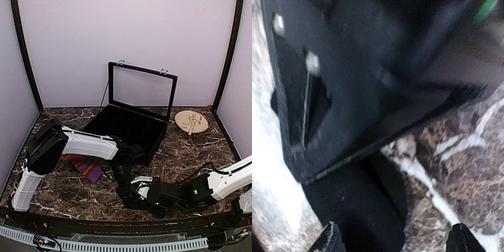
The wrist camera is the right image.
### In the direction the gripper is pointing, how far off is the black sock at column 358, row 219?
17 millimeters

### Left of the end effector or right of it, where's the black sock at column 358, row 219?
Left

